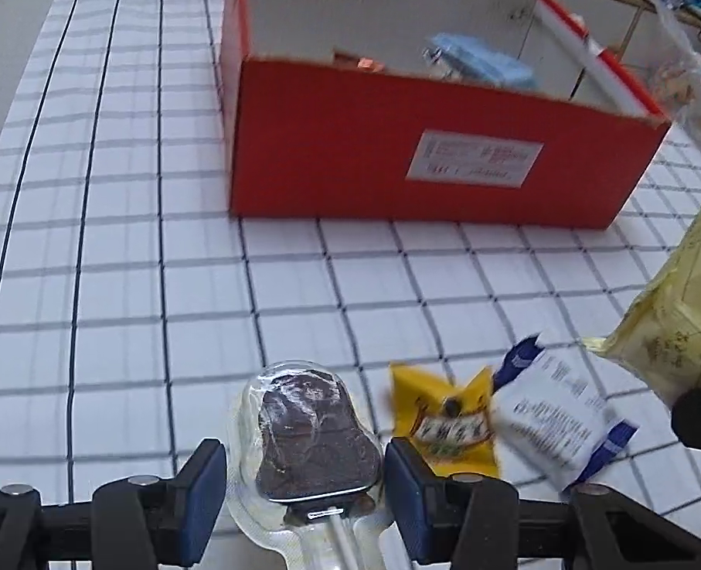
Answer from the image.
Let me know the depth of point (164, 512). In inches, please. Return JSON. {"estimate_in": 3.9}
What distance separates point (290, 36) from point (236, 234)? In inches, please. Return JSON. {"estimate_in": 8.9}
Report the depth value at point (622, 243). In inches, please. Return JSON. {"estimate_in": 16.4}
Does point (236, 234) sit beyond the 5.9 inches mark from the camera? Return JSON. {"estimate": true}
